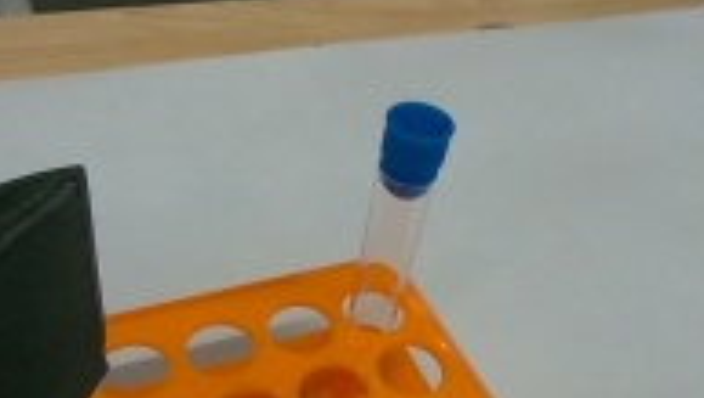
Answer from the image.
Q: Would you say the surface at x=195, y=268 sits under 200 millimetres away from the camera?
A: no
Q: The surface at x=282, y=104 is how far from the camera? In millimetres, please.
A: Maybe 391 millimetres.
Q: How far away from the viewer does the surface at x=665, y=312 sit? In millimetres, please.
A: I'd say 315 millimetres.
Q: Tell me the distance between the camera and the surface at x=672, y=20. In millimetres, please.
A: It's roughly 541 millimetres from the lens.
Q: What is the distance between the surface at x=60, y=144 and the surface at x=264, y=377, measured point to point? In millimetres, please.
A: About 183 millimetres apart.
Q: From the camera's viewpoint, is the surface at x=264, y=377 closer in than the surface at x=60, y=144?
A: yes
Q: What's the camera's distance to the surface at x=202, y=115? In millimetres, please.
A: 374 millimetres or so.
